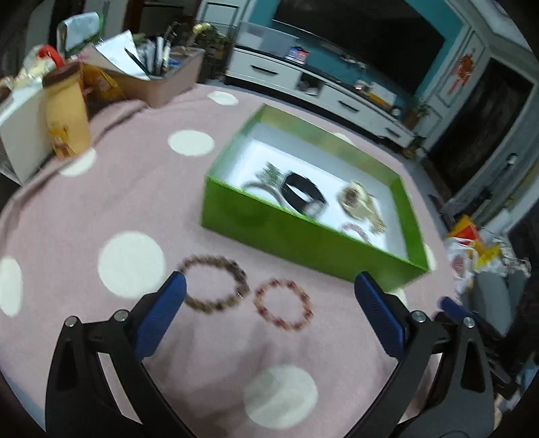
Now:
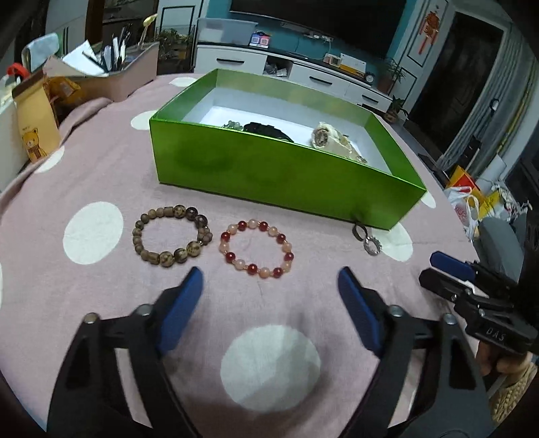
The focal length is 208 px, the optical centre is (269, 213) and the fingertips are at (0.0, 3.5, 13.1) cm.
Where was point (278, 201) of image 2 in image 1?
[307, 264]
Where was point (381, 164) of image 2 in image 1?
[397, 233]
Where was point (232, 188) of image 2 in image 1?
[271, 248]
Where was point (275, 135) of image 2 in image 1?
[309, 191]
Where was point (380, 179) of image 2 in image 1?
[394, 260]
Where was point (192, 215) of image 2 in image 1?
[233, 268]
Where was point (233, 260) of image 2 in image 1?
[264, 313]
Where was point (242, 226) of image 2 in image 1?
[274, 283]
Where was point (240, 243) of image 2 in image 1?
[271, 298]
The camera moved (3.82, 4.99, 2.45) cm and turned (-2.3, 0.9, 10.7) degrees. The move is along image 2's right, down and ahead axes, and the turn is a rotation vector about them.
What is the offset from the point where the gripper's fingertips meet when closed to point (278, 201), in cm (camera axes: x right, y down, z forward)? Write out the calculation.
Same point in image 1: (307, 264)
Lens distortion: small
Corrected for the turn = (307, 264) rotated by (2.3, -0.9, -10.7) degrees = (311, 248)
Shift in y = 248 - 201 = 47 px
Pixels from centre = 248 - 213 = 35 px
Depth = (focal length × move down - pixels from centre × move ahead) / shift = (208 × 4.99 - 35 × 2.45) / 47 = (1037.92 - 85.75) / 47 = 952.17 / 47 = 20.3 cm
Right of the camera = (x - centre x) × depth / focal length = (278 - 269) × 20.3 / 208 = 0.9 cm
Down from the camera = (y - centre y) × depth / focal length = (201 - 213) × 20.3 / 208 = -1.2 cm
From the fingertips = (right, down, depth) - fingertips = (0.9, -1.2, 20.3) - (0.0, 3.5, 13.1) = (0.9, -4.7, 7.2) cm
Is that point where the fingertips would close? no
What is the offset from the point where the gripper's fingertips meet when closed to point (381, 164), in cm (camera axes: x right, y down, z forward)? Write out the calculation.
Same point in image 1: (397, 233)
Lens distortion: too large to triangulate
Depth by eye ≈ 26.5 cm
Right of the camera ≈ 16.3 cm
Down from the camera ≈ -7.2 cm
From the fingertips = (right, down, depth) - fingertips = (16.3, -7.2, 26.5) - (0.0, 3.5, 13.1) = (16.3, -10.7, 13.4) cm
Is that point where the fingertips would close? no
